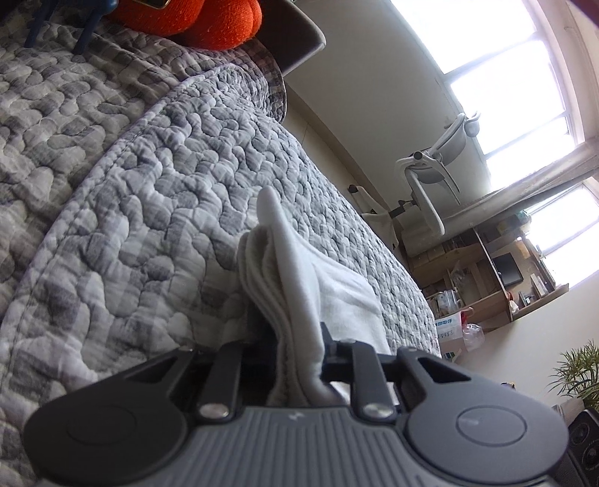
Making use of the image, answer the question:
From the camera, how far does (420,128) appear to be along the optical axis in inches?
70.58

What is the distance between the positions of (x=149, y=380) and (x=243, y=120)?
0.223 metres

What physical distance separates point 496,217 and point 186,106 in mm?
2683

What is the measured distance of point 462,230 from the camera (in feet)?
6.651

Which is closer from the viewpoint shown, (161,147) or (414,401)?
(414,401)

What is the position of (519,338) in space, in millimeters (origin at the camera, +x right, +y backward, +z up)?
(1606, -1471, -534)

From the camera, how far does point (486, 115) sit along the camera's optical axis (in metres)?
1.599

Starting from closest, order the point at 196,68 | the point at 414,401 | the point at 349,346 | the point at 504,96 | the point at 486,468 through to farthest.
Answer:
the point at 486,468
the point at 414,401
the point at 349,346
the point at 196,68
the point at 504,96

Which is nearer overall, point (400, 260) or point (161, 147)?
point (161, 147)

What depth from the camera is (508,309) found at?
1.578m

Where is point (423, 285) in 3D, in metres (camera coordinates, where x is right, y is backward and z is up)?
(1.175, -2.368, -0.193)

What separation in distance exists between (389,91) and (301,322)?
2093mm

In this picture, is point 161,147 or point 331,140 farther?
point 331,140

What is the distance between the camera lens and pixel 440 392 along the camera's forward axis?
0.062m

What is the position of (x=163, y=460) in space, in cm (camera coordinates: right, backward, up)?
(-2.6, -4.1, -3.9)

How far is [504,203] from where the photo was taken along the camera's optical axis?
5.911 feet

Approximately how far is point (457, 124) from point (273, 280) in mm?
1805

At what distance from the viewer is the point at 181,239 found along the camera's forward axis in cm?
13.7

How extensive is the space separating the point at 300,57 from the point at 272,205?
470 millimetres

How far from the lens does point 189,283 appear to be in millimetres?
131

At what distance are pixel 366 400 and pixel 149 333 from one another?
9.0 cm

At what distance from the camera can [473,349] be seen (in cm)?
155.3

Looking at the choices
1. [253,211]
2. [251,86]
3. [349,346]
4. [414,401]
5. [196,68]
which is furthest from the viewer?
[251,86]
